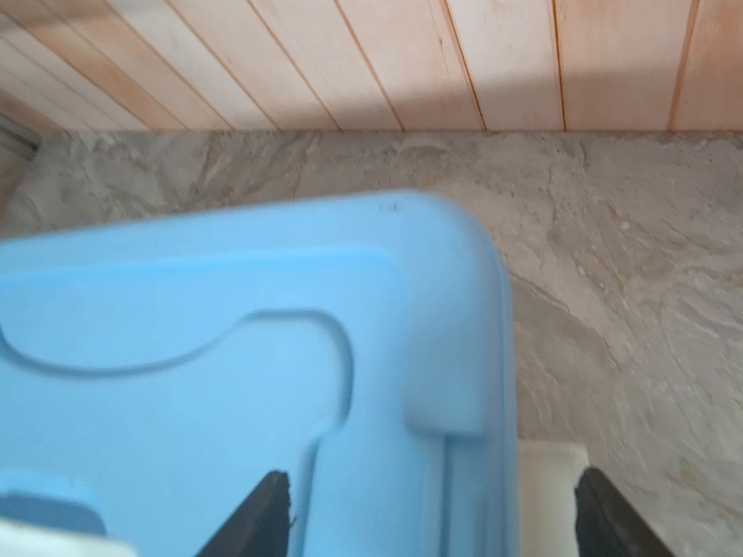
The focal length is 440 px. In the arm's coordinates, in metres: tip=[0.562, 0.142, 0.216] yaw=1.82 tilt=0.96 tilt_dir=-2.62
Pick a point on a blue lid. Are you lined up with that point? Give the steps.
Blue lid: pixel (95, 378)
Where the gripper would land if lowered straight down: (452, 490)
Offset right in the image: about -0.140 m
Offset up in the image: about 0.035 m
Image right, in the arm's axes = (cos(yaw), sin(yaw)) = (cos(1.82), sin(1.82)) = (-0.247, 0.969)
Image up, in the arm's axes = (-sin(yaw), cos(yaw)) = (-0.969, -0.247)
Move = offset right * image right + offset up * image up = -0.140 * (-0.247, 0.969) + 0.035 * (-0.969, -0.247) = (0.001, -0.144) m
Target = tip + move = (0.562, 0.142) + (0.001, -0.144) = (0.563, -0.002) m
Distance to move = sqrt(0.001^2 + (-0.144)^2) = 0.144 m
Lined up (within 0.02 m)? 0.144 >= 0.02, so no
